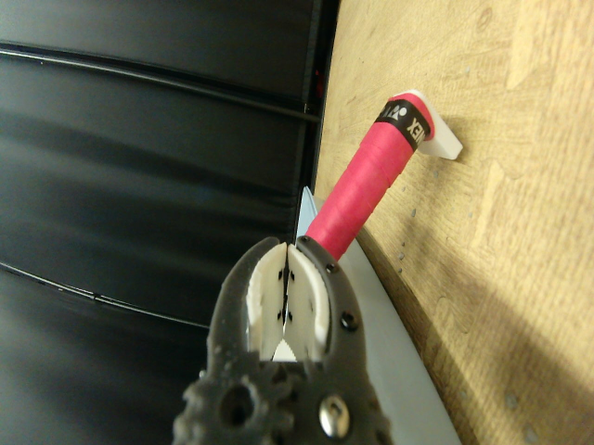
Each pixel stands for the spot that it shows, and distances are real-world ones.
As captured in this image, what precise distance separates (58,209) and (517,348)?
859 mm

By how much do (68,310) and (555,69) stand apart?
37.75 inches

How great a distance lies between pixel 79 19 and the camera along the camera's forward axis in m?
0.620

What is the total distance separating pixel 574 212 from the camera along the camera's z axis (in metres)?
0.071

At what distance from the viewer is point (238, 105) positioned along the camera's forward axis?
2.113ft

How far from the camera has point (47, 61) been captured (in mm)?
630

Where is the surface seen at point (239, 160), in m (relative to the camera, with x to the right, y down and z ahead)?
(-0.102, -0.098, 0.658)

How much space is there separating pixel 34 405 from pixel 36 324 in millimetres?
194

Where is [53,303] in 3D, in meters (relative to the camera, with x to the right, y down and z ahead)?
(-0.607, 0.271, 0.711)

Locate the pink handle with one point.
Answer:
(361,191)

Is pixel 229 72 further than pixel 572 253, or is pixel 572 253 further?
pixel 229 72

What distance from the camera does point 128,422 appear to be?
0.593m

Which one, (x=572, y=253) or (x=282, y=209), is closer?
(x=572, y=253)

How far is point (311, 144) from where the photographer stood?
666 mm

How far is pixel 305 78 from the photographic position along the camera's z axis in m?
0.642

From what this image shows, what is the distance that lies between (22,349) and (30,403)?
13.4cm

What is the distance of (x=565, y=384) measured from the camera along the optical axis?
6.6cm
